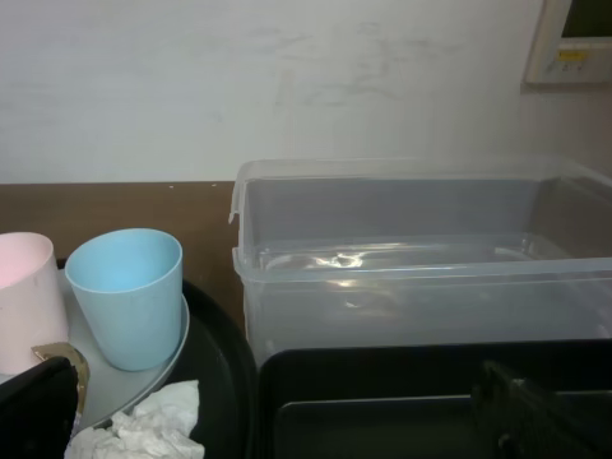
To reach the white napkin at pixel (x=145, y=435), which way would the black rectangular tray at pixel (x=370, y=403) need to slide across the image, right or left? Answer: left
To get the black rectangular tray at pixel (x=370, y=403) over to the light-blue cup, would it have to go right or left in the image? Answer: left
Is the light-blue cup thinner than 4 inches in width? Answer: yep
